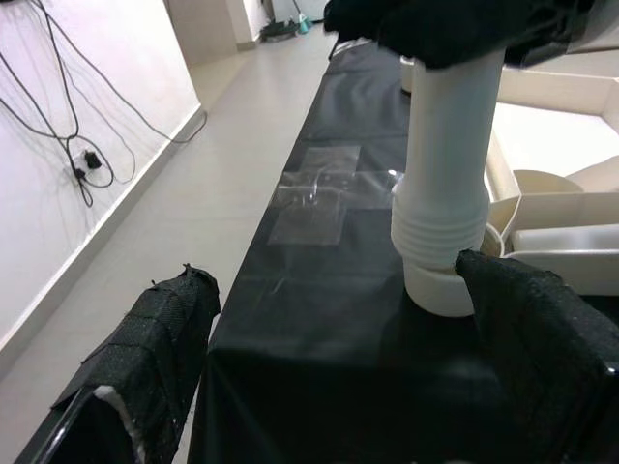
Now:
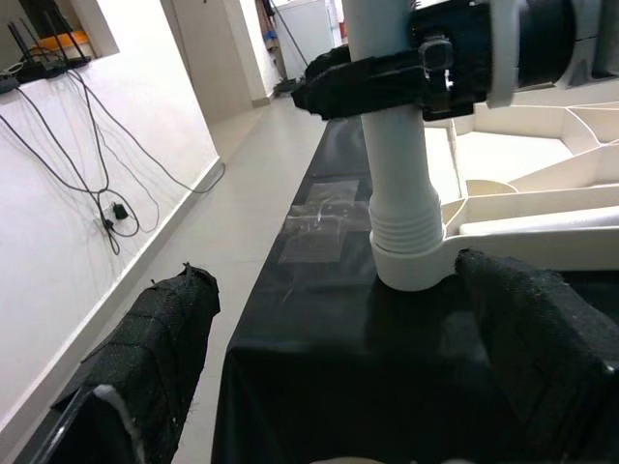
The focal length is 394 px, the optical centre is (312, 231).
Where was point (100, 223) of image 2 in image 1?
[70, 172]
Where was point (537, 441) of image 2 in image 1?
on the gripper
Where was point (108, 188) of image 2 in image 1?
[78, 135]
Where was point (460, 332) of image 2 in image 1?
hidden
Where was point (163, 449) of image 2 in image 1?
on the gripper
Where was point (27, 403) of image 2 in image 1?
out of view
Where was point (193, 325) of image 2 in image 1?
on the gripper
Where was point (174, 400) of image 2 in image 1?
on the gripper
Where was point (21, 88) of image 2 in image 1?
out of view
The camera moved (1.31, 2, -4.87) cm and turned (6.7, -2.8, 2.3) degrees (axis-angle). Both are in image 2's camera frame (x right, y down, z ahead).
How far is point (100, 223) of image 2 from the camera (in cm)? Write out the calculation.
Same point in image 1: (70, 172)
Lens distortion: small
Without the rotation = (70, 172) rotated by (-6.7, 2.8, -2.3) degrees = (97, 228)
Disparity in y = 228 - 223 = 5 px, too small to triangulate
Estimated depth: about 144.1 cm
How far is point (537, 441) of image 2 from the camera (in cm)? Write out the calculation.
Same point in image 1: it moves with the camera, so can't triangulate
Estimated depth: about 7.0 cm
